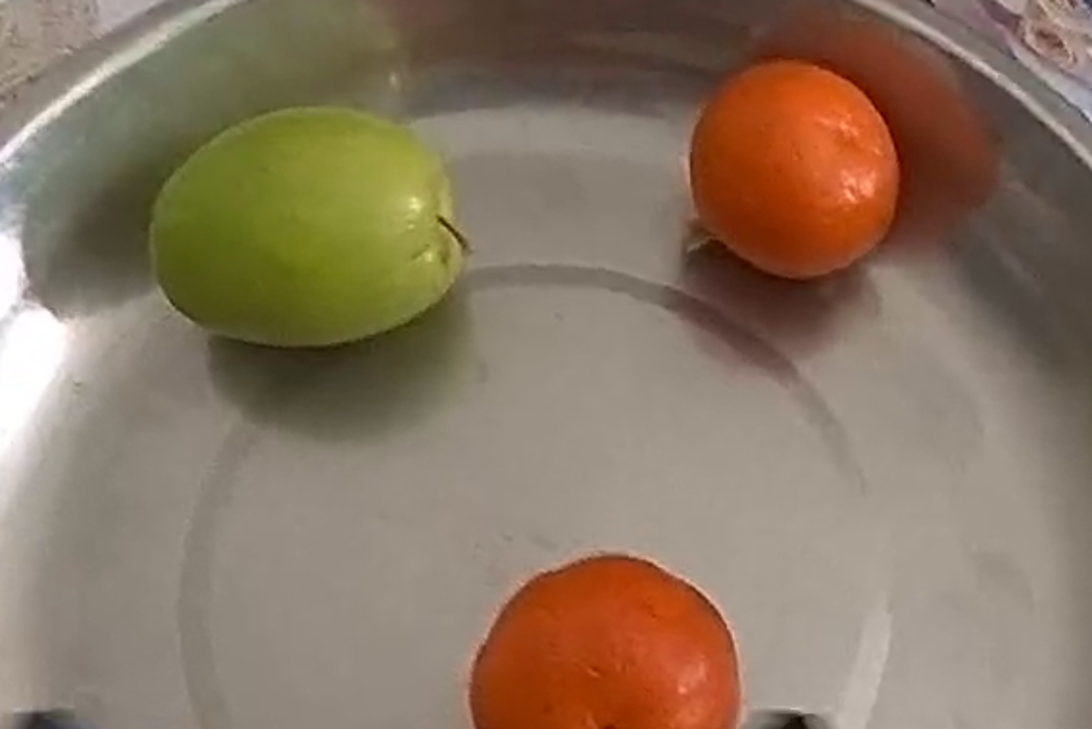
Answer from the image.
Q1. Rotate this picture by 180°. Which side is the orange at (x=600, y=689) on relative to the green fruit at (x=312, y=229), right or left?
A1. left

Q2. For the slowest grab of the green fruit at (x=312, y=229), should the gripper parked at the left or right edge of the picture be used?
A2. right

